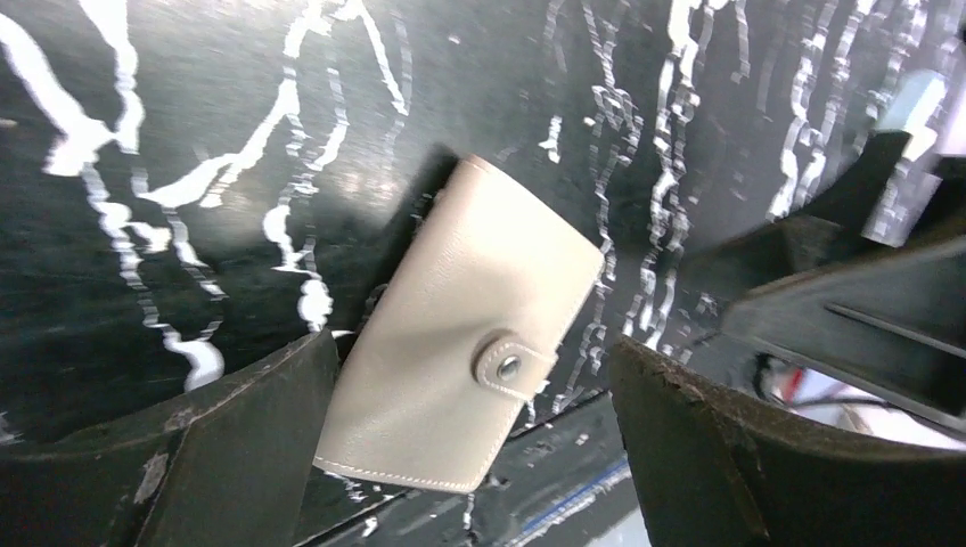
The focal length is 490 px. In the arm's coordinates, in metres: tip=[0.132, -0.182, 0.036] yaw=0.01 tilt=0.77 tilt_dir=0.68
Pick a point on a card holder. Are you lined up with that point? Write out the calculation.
Card holder: pixel (451, 359)
Going straight down, the gripper lands at: (451, 326)
Error right in the picture ≈ 0.000 m
Error up in the picture ≈ -0.011 m
Picture right, in the arm's axes = (cos(yaw), sin(yaw)) = (cos(0.01), sin(0.01)) = (1.000, 0.010)
Picture up, in the arm's axes = (-sin(yaw), cos(yaw)) = (-0.010, 1.000)
Move = error right * picture right + error up * picture up = 0.000 * (1.000, 0.010) + (-0.011) * (-0.010, 1.000) = (0.000, -0.011) m
New position = tip + move = (0.132, -0.182) + (0.000, -0.011) = (0.132, -0.193) m
Length of the move = sqrt(0.000^2 + (-0.011)^2) = 0.011 m
Lined up (within 0.02 m)? 0.011 < 0.02, so yes
